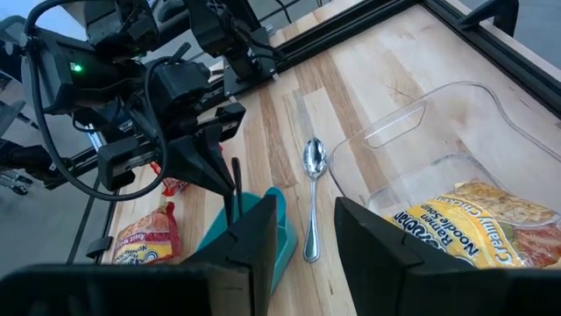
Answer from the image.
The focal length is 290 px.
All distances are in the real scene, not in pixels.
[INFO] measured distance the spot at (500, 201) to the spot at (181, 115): 31.9 cm
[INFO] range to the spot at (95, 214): 208.2 cm
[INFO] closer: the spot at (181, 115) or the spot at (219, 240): the spot at (219, 240)
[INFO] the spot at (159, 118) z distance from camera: 29.9 cm
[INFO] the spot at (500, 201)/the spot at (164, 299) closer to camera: the spot at (164, 299)
